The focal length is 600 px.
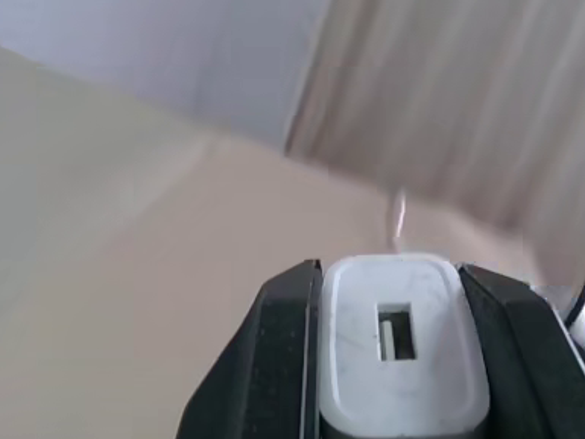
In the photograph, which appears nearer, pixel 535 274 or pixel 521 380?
pixel 521 380

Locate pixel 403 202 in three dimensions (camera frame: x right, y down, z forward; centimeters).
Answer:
(14.6, -2.2, 78.0)

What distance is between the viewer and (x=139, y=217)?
53.7cm

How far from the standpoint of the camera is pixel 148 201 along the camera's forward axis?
575 mm

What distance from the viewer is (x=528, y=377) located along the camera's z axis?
0.064 metres

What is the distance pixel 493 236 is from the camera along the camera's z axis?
0.764m

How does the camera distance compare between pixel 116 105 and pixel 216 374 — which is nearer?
pixel 216 374

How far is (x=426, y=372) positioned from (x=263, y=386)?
22 mm

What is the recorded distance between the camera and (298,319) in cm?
7.6

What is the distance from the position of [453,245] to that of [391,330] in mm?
650

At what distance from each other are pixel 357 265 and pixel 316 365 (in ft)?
0.078

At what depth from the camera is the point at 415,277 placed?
8.7cm

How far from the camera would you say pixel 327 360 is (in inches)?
2.97

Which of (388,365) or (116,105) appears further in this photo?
(116,105)

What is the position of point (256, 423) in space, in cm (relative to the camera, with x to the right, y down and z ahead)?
(-0.4, 2.1, 6.1)

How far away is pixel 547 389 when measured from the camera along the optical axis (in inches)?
2.42
